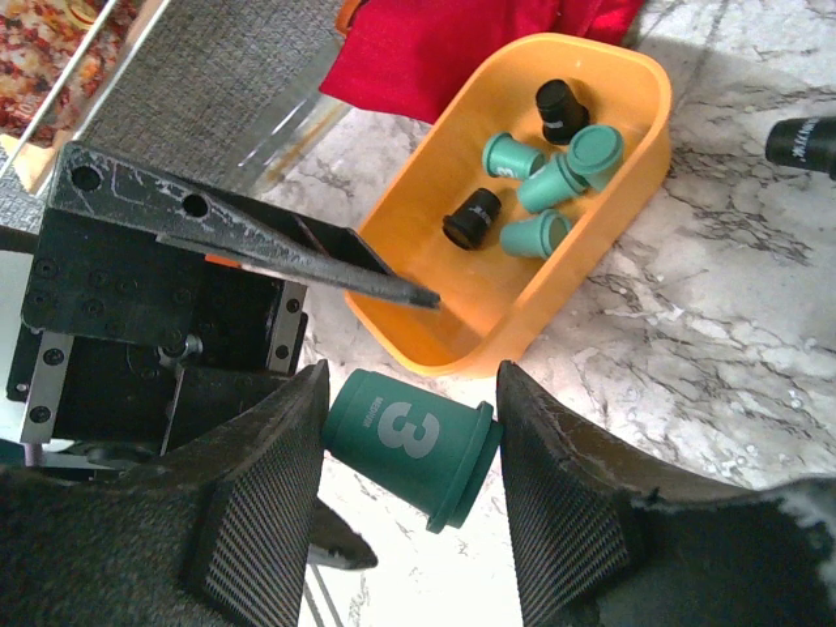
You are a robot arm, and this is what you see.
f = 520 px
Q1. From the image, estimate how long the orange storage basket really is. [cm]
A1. 24.1 centimeters.

